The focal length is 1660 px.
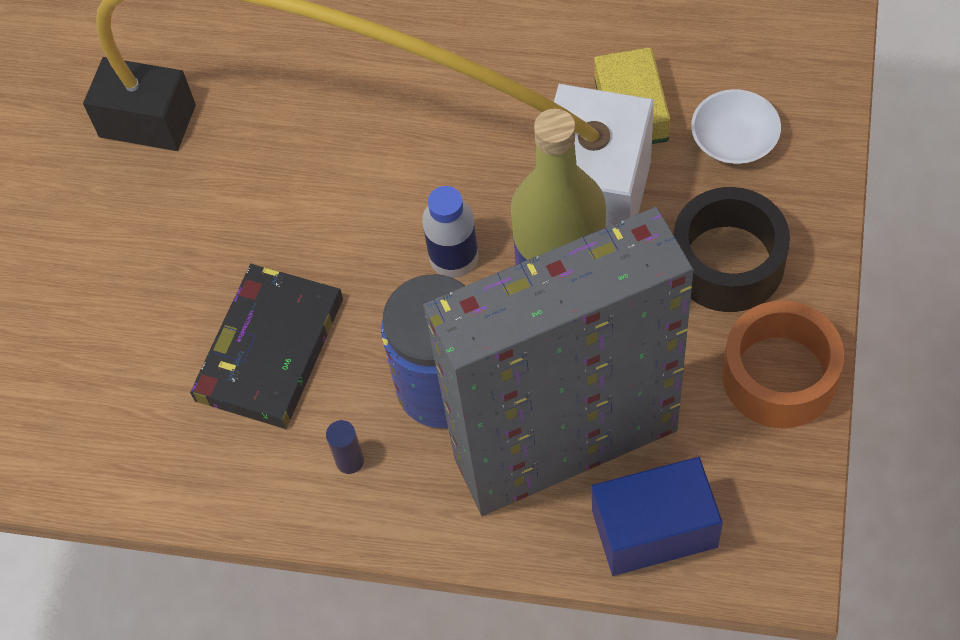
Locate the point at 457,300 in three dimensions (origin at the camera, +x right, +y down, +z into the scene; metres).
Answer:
(-0.016, -0.014, 1.178)

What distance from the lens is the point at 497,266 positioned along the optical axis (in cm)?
151.7

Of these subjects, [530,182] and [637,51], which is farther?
[637,51]

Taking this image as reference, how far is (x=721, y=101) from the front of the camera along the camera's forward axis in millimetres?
1566

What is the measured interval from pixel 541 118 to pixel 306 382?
37.7cm

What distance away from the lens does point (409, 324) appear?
4.406 ft

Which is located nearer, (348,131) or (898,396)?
(348,131)

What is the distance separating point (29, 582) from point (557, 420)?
3.597 feet

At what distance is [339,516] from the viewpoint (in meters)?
1.41

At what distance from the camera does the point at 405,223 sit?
154.5 centimetres

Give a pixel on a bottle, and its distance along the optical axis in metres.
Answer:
(450,233), 1.451 metres

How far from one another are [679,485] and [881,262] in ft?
3.42

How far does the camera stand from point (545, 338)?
1171mm

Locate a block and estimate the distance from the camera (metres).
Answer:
(656, 516), 1.330 metres

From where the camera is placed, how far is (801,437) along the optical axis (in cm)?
142.0

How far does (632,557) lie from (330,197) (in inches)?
18.18

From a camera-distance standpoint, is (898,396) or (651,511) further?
(898,396)

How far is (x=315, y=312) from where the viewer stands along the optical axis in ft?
4.87

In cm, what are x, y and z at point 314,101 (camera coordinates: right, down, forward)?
(-16.1, -21.3, 161.6)
